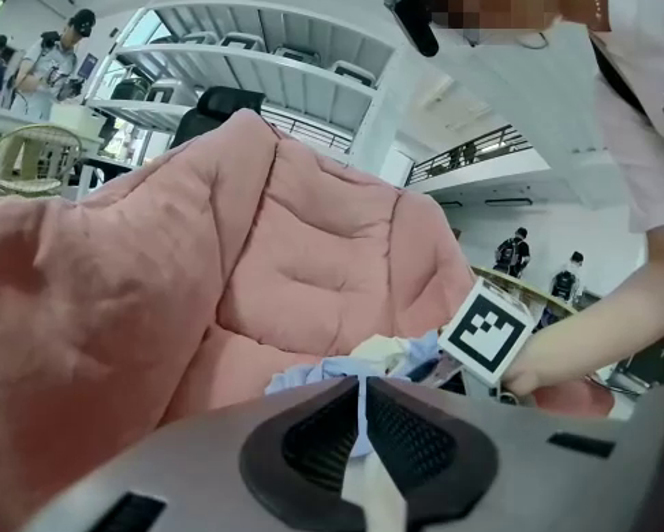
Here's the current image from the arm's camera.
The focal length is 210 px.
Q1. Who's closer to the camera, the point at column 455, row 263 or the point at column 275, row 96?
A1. The point at column 455, row 263.

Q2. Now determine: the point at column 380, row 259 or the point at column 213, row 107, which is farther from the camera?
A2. The point at column 213, row 107.

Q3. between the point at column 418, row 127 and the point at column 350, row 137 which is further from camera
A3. The point at column 418, row 127.

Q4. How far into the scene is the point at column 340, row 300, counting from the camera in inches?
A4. 17.4 in.

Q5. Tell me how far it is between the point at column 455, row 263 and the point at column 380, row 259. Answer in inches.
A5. 7.2 in.

